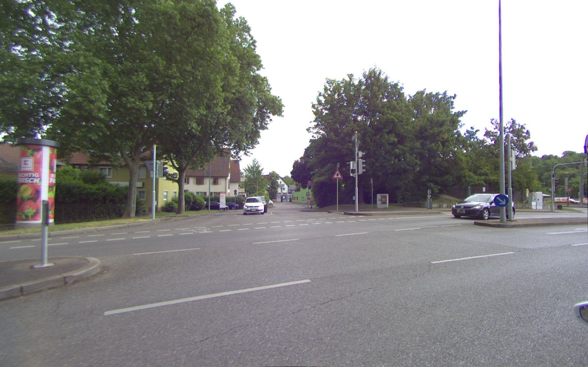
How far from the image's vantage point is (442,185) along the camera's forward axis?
3254cm

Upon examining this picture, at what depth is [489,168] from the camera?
32.6 m

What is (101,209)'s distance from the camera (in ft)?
95.0

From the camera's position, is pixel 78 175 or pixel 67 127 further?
pixel 78 175

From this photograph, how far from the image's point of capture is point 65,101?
16.7 m

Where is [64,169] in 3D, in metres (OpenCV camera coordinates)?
(-26.17, -1.73, 34.07)

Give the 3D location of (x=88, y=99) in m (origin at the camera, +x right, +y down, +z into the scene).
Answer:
(-11.28, -4.50, 16.32)

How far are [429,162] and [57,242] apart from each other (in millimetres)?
31628

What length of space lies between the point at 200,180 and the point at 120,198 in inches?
1221

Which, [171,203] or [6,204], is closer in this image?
[6,204]

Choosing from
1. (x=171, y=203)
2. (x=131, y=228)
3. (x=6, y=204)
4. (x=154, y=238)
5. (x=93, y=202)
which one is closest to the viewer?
(x=154, y=238)

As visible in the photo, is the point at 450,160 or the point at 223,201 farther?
the point at 223,201

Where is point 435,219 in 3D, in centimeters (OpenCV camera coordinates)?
(669, 158, 1453)

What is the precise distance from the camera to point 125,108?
55.8ft

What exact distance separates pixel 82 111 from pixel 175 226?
8.82m

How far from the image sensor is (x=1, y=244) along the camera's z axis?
8.16 metres

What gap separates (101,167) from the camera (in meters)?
39.9

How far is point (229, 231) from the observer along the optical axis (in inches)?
397

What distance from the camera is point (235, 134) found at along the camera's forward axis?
24084 mm

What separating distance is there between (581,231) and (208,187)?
5820 cm

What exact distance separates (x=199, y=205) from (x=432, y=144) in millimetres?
33833

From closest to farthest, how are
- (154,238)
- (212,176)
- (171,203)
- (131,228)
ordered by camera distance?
(154,238), (131,228), (171,203), (212,176)

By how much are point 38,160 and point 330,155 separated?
24.7 meters
